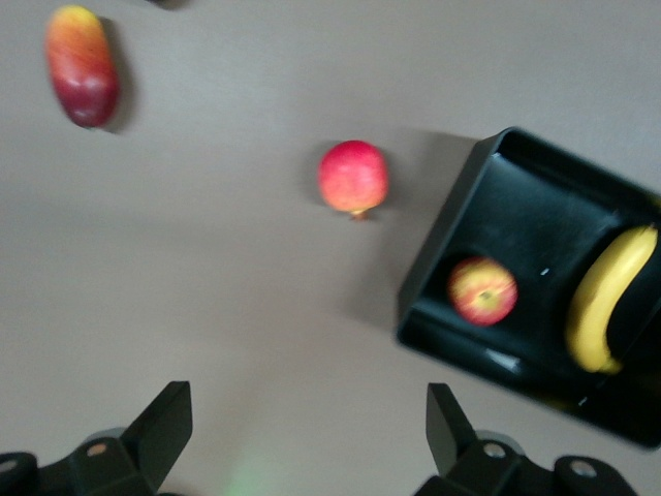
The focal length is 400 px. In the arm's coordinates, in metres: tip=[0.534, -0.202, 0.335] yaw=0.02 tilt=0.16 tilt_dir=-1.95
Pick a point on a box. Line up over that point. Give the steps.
Box: at (529, 206)
Spot straight below the gripper: (342, 238)
Error right in the picture ~ 0.223 m
Error up in the picture ~ 0.038 m
Picture right, in the arm's axes = (cos(yaw), sin(yaw)) = (cos(0.02), sin(0.02)) = (1.000, 0.020)
Picture up, in the arm's axes = (-sin(yaw), cos(yaw)) = (-0.020, 1.000)
Move = error right * picture right + error up * picture up = 0.223 * (1.000, 0.020) + 0.038 * (-0.020, 1.000) = (0.222, 0.042) m
New position = tip + move = (0.534, -0.202) + (0.222, 0.042) = (0.756, -0.160) m
Distance to move = sqrt(0.222**2 + 0.042**2) = 0.226 m
Lined up to begin with (within 0.02 m)? 0.226 >= 0.02, so no
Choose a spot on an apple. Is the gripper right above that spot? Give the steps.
Apple: at (482, 291)
Spot straight below the gripper: (342, 238)
Error right in the picture ~ 0.156 m
Error up in the picture ~ -0.048 m
Picture right, in the arm's axes = (cos(yaw), sin(yaw)) = (cos(0.02), sin(0.02)) = (1.000, 0.020)
Picture up, in the arm's axes = (-sin(yaw), cos(yaw)) = (-0.020, 1.000)
Move = error right * picture right + error up * picture up = 0.156 * (1.000, 0.020) + (-0.048) * (-0.020, 1.000) = (0.157, -0.045) m
New position = tip + move = (0.534, -0.202) + (0.157, -0.045) = (0.691, -0.247) m
Distance to move = sqrt(0.157**2 + (-0.045)**2) = 0.163 m
Lined up (within 0.02 m)? 0.163 >= 0.02, so no
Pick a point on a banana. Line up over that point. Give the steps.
Banana: at (606, 279)
Spot straight below the gripper: (342, 238)
Error right in the picture ~ 0.303 m
Error up in the picture ~ -0.044 m
Picture right, in the arm's axes = (cos(yaw), sin(yaw)) = (cos(0.02), sin(0.02)) = (1.000, 0.020)
Picture up, in the arm's axes = (-sin(yaw), cos(yaw)) = (-0.020, 1.000)
Move = error right * picture right + error up * picture up = 0.303 * (1.000, 0.020) + (-0.044) * (-0.020, 1.000) = (0.304, -0.038) m
New position = tip + move = (0.534, -0.202) + (0.304, -0.038) = (0.838, -0.240) m
Distance to move = sqrt(0.304**2 + (-0.038)**2) = 0.306 m
Lined up to begin with (within 0.02 m)? 0.306 >= 0.02, so no
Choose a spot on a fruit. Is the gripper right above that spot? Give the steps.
Fruit: at (81, 67)
Spot straight below the gripper: (342, 238)
Error right in the picture ~ -0.267 m
Error up in the picture ~ 0.196 m
Picture right, in the arm's axes = (cos(yaw), sin(yaw)) = (cos(0.02), sin(0.02)) = (1.000, 0.020)
Picture up, in the arm's axes = (-sin(yaw), cos(yaw)) = (-0.020, 1.000)
Move = error right * picture right + error up * picture up = -0.267 * (1.000, 0.020) + 0.196 * (-0.020, 1.000) = (-0.271, 0.191) m
New position = tip + move = (0.534, -0.202) + (-0.271, 0.191) = (0.263, -0.011) m
Distance to move = sqrt((-0.271)**2 + 0.191**2) = 0.332 m
Lined up (within 0.02 m)? 0.332 >= 0.02, so no
